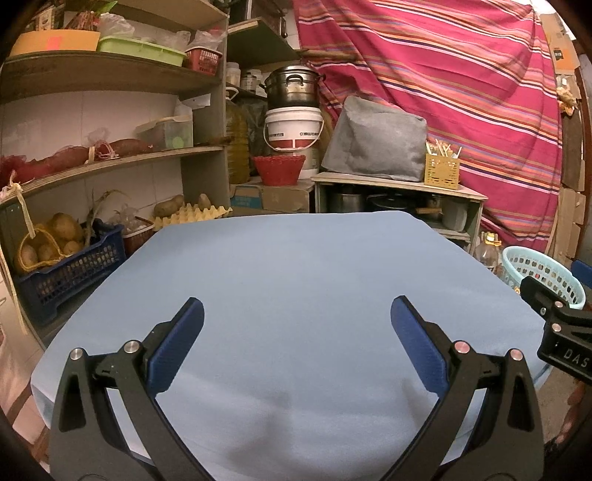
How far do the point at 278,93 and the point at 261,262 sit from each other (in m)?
0.95

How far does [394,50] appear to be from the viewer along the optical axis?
85.2 cm

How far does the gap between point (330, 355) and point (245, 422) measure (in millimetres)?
106

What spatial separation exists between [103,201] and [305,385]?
2.612ft

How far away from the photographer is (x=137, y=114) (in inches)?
24.74

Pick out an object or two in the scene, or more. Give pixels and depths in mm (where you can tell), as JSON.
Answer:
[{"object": "blue cloth", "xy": [296, 296], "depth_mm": 297}, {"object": "basket", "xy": [537, 274]}]

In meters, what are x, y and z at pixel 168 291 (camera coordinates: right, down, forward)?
(-0.194, 0.085, 0.302)

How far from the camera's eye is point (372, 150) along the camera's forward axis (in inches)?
35.40

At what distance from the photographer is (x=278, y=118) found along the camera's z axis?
1.01 m

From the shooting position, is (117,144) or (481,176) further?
(481,176)

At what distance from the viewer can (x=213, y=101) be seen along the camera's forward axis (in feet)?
2.56

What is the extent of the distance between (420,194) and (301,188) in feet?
1.90

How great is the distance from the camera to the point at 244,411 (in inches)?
5.65

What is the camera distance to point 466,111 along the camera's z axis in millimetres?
849

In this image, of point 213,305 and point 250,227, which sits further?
point 250,227

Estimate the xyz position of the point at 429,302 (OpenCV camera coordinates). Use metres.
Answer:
(0.179, 0.089, 0.260)

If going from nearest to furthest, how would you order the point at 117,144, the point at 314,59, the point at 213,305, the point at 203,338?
1. the point at 203,338
2. the point at 213,305
3. the point at 117,144
4. the point at 314,59

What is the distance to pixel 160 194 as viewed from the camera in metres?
0.84
